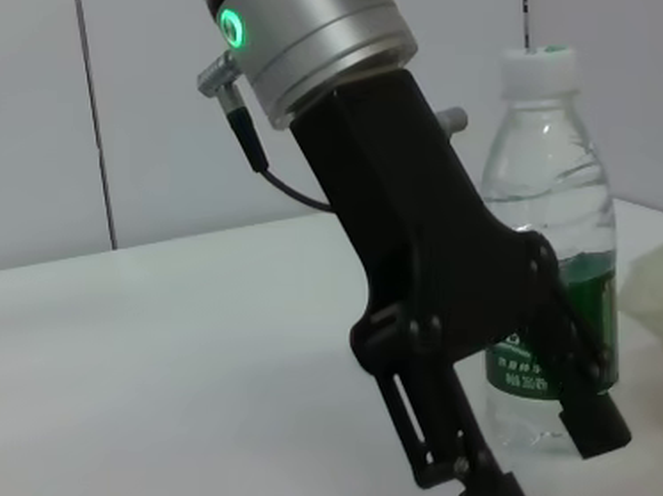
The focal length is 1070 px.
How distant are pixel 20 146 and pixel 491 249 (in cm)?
61.6

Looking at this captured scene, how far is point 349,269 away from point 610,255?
349 mm

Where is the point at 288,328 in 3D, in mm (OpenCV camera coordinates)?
(-27, 51, 685)

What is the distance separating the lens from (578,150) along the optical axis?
0.460 m

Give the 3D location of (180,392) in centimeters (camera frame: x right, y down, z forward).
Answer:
(-8.4, 8.0, 59.7)

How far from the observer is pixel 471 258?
348mm

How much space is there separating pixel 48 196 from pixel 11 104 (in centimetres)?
8.2

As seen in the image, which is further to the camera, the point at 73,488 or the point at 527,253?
the point at 73,488

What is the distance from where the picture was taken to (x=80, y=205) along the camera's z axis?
90.7 cm

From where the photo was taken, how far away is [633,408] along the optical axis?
20.93 inches

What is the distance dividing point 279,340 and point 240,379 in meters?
0.062

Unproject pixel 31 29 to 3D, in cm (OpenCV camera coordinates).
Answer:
(-24.4, -17.7, 86.4)

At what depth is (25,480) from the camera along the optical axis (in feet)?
1.661

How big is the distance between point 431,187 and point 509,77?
0.410 ft

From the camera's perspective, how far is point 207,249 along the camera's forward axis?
2.887 feet

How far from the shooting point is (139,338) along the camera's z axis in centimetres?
68.8

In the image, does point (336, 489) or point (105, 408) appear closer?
point (336, 489)

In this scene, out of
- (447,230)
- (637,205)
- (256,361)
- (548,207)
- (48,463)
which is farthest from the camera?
(637,205)

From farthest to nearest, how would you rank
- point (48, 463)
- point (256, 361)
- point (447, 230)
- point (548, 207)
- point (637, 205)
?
point (637, 205) → point (256, 361) → point (48, 463) → point (548, 207) → point (447, 230)

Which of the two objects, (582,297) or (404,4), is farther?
(404,4)

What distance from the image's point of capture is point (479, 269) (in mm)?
348

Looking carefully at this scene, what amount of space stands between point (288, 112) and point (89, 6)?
56.6 centimetres

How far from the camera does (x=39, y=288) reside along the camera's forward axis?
81.1 cm
